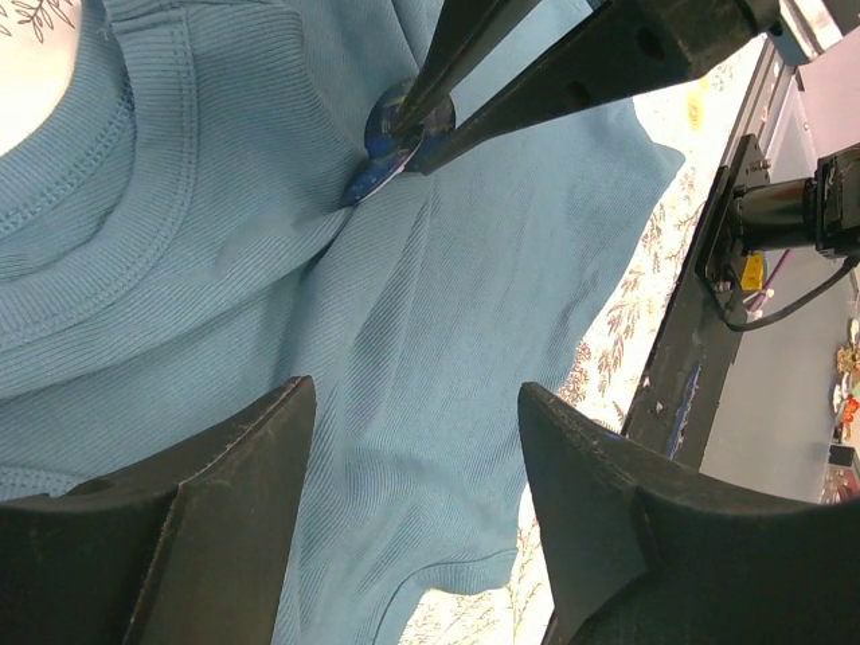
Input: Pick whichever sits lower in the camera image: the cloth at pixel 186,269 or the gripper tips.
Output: the gripper tips
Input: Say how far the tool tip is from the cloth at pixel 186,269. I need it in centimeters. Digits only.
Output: 8.8
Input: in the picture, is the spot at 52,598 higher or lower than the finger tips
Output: lower
